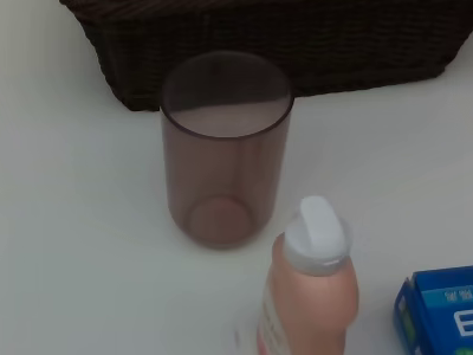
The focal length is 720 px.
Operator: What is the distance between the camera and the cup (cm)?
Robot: 36.3 centimetres
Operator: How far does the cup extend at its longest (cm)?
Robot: 11.6 centimetres
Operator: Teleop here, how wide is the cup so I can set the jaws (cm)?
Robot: 6.7 centimetres
